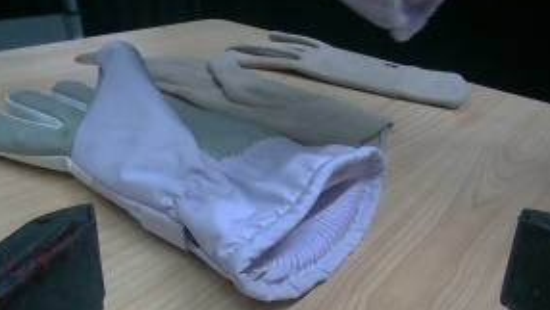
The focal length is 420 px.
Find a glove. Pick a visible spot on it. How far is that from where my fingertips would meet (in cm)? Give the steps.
Where the fingertips would meet: pixel (299, 235), depth: about 11.4 cm
Glove: pixel (300, 54), depth: about 43.2 cm
Ahead = object depth - fingertip depth = 43.2 - 11.4 = 31.8 cm
Right of the fingertips: about 2.9 cm
Down from the fingertips: about -16.6 cm
Straight-line distance = sqrt(ahead^2 + right^2 + down^2) = sqrt(31.8^2 + 2.9^2 + (-16.6)^2) = 36.0 cm
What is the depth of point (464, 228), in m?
0.224
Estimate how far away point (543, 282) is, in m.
0.081
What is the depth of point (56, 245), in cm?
7.2
